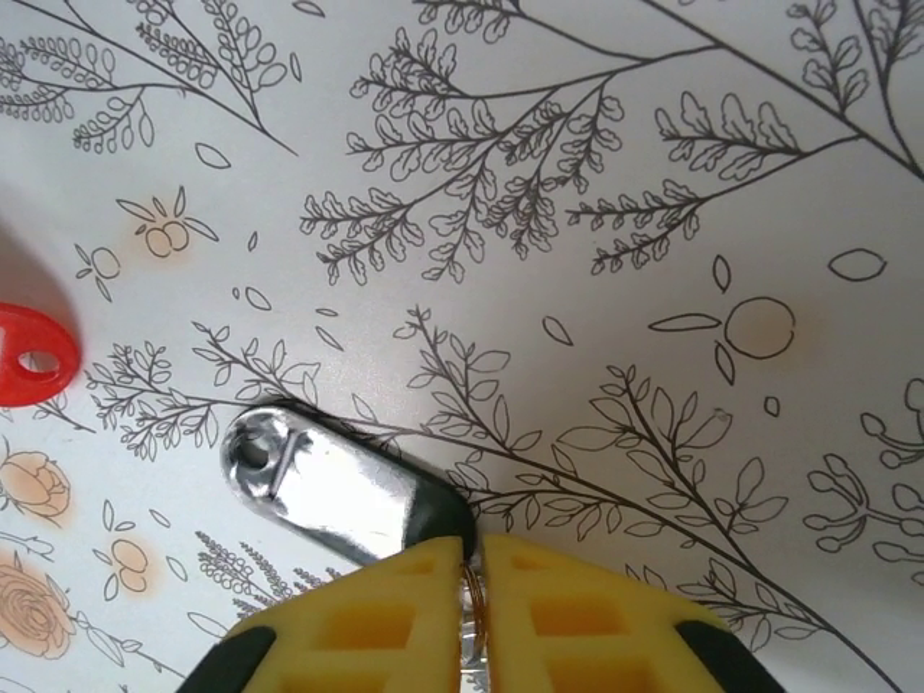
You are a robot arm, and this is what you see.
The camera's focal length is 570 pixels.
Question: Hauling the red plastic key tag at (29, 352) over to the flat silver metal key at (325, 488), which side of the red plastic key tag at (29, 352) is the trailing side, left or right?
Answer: left

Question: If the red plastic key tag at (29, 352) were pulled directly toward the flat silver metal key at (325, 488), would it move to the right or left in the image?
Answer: right

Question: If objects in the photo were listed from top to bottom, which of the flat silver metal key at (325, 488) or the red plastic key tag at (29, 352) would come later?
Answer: the flat silver metal key

